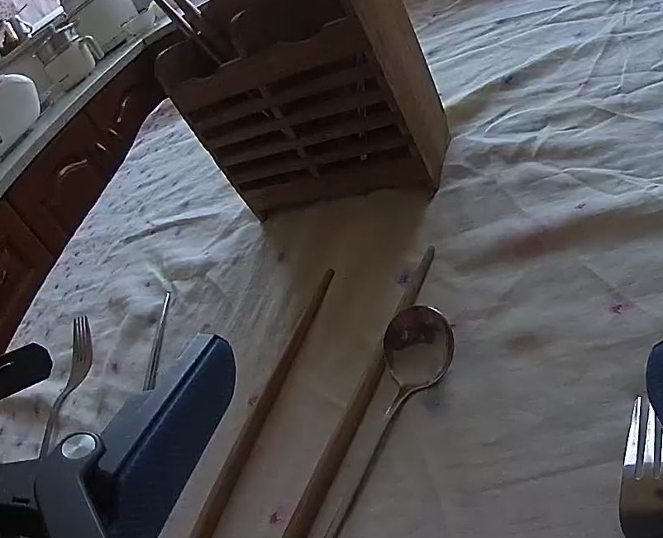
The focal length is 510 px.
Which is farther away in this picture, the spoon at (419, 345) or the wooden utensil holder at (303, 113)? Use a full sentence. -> Between the spoon at (419, 345) and the wooden utensil holder at (303, 113), the object deeper in the scene is the wooden utensil holder.
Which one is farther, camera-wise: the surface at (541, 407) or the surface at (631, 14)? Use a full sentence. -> Between the surface at (541, 407) and the surface at (631, 14), the greater distance from the camera belongs to the surface at (631, 14).
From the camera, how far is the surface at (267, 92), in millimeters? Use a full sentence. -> The scene depth at the surface at (267, 92) is 282 mm.
